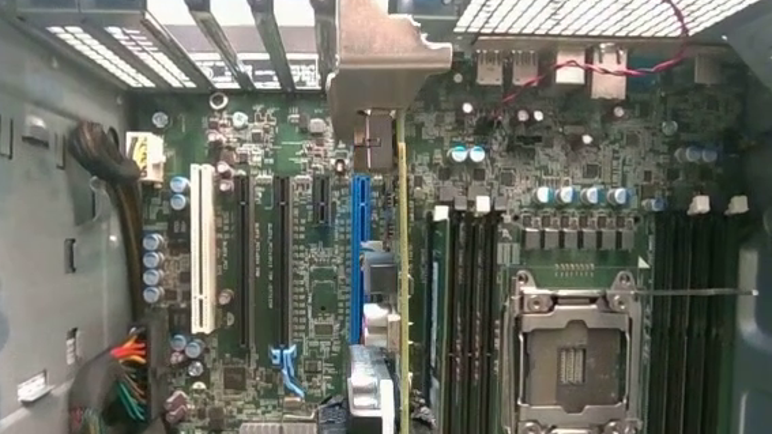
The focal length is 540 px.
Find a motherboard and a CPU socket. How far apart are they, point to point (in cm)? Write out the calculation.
Motherboard: at (571, 211), depth ≈ 28.6 cm
CPU socket: at (571, 340), depth ≈ 28.8 cm
Gap in the image plane ≈ 7.0 cm
Depth gap = 28.8 − 28.6 = 0.2 cm
Straight-line distance = √(gap in the image plane² + depth gap²) = √(7.0² + 0.2²) = 7.0 cm
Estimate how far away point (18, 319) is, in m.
0.187
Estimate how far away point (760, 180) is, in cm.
27.3
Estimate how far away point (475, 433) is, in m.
0.289
